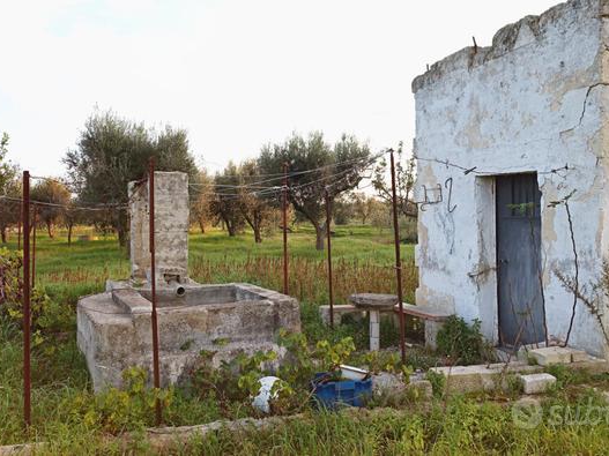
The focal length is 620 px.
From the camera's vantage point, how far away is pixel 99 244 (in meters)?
26.4

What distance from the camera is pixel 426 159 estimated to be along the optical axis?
25.9ft

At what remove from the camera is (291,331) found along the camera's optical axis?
5.98 metres

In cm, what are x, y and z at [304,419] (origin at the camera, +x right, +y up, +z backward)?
(0, -127, -411)

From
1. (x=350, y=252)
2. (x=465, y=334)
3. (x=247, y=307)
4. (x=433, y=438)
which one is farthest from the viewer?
(x=350, y=252)

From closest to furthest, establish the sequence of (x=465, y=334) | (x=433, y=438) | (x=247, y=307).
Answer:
(x=433, y=438) → (x=247, y=307) → (x=465, y=334)

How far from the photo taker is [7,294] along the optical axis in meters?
8.00

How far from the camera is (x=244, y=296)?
23.6 feet

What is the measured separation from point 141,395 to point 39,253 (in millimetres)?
19503

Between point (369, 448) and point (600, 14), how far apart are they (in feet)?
13.4

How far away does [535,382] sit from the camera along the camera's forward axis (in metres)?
4.81

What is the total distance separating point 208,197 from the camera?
1068 inches

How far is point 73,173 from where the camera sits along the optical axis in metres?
21.3

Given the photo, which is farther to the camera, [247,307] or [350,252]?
[350,252]

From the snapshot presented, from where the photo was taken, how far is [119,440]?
12.5 ft

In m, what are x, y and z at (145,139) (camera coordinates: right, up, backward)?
(-5.32, 2.97, -20.87)

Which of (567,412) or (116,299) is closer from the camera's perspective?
(567,412)

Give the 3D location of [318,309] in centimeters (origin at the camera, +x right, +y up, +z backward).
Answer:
(19, -114, -862)

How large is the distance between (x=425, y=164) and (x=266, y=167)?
16575 millimetres

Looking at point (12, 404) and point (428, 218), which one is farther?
point (428, 218)

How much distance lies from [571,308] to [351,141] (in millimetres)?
19317

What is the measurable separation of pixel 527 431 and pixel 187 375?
2.88 m

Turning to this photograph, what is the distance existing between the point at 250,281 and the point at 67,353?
464cm
